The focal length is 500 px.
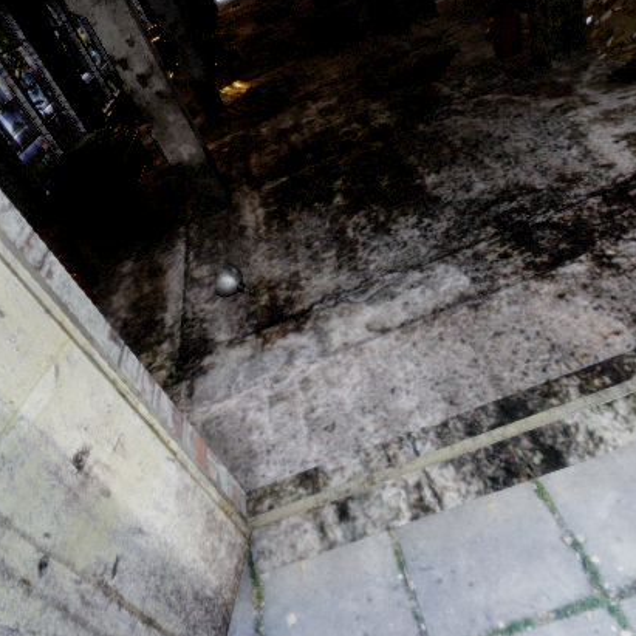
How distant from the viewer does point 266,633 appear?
3365 mm

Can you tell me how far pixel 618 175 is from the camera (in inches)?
205

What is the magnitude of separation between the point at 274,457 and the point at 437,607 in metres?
1.56

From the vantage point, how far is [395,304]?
4969 mm

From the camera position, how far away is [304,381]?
15.3 feet

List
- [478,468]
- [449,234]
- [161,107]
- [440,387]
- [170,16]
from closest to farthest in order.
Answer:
[478,468], [440,387], [449,234], [161,107], [170,16]

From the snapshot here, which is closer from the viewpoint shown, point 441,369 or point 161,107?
point 441,369

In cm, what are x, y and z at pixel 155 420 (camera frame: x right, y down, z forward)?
(-94, 57, 289)

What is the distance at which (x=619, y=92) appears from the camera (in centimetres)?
637

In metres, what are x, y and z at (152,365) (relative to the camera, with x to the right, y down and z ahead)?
(-1.89, 0.52, 5.62)

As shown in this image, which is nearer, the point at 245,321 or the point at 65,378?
the point at 65,378

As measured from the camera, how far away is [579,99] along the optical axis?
21.6 feet

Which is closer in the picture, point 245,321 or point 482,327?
point 482,327

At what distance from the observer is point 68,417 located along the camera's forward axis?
2.32 meters

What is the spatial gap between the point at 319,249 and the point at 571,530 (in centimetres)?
391

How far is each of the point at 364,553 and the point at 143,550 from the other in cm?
151

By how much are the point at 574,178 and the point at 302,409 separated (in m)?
3.85

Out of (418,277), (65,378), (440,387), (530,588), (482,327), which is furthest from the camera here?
(418,277)

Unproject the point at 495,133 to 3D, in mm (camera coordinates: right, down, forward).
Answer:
(2426, -2551, 6699)

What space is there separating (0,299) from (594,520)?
3.44m

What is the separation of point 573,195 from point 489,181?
997 millimetres

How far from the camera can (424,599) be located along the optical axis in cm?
321

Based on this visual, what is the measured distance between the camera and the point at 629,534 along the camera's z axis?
3.09 meters
